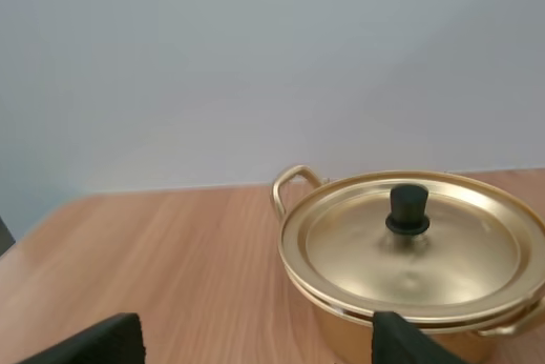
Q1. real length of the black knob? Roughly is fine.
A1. ~31 millimeters

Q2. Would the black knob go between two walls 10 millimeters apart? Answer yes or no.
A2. no

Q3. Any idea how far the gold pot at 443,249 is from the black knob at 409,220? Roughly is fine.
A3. ~27 millimeters

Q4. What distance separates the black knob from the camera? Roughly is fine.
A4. ~253 millimeters

